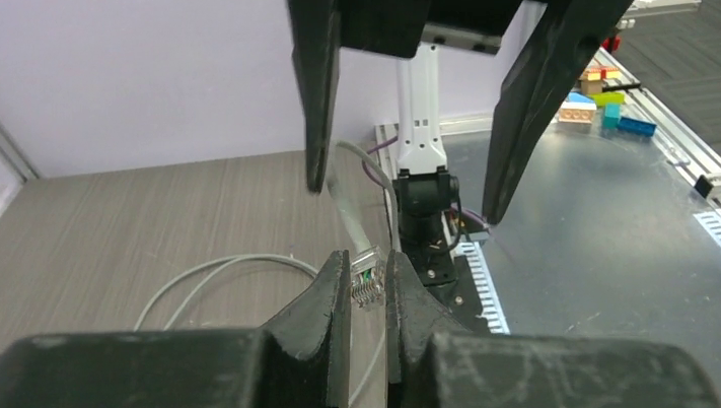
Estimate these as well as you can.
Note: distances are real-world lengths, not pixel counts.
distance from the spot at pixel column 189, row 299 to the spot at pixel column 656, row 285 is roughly 26 in
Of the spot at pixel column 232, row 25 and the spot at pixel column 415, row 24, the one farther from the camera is the spot at pixel column 232, row 25.
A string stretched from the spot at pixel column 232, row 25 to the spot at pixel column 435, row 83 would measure 16 in.
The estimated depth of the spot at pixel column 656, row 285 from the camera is 23 in.
